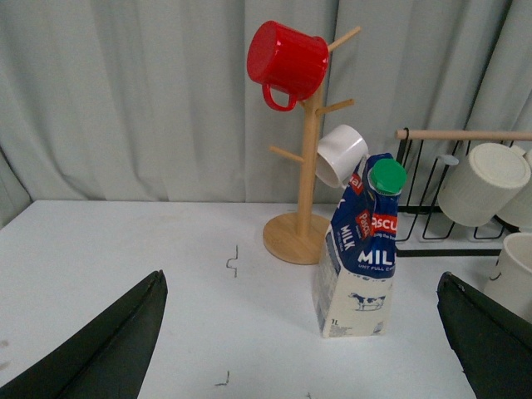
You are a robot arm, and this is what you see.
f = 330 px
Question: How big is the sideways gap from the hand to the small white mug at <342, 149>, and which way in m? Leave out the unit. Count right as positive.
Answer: 0.096

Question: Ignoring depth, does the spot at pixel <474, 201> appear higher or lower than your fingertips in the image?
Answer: higher

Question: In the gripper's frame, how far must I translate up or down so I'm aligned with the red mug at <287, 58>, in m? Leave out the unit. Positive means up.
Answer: 0.029

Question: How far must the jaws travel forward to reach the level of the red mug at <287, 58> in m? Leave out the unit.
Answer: 0.294

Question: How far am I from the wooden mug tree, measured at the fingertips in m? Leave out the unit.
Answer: 0.417

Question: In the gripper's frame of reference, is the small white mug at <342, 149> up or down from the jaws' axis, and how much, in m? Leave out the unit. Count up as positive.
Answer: -0.091

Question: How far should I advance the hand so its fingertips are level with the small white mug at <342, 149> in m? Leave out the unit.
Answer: 0.351

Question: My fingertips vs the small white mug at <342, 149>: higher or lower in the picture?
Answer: lower

